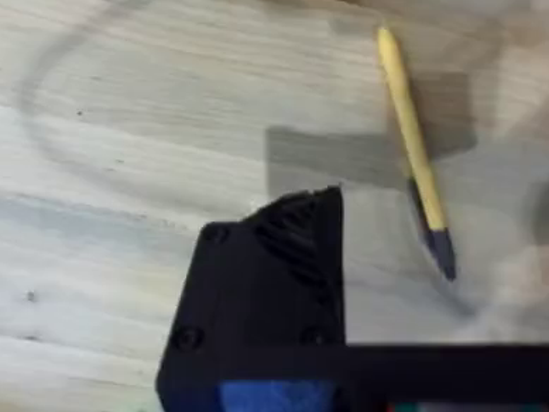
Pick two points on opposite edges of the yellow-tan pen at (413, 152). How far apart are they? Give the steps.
Real size ≈ 14.8 cm
Edge pixels: (380, 27), (448, 278)
Apparent size = √((448 - 380)² + (278 - 27)²) = 260 px
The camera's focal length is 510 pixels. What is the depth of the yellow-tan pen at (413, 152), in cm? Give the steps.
Distance from the camera = focal length × real size / apparent size = 510 × 14.8 / 260 = 29.0 cm
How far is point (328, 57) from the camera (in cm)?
27.0
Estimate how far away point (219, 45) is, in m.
0.266
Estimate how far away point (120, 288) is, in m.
0.297
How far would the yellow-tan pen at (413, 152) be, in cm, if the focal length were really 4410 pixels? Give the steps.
Distance from the camera = focal length × real size / apparent size = 4410 × 14.8 / 260 = 251.0 cm
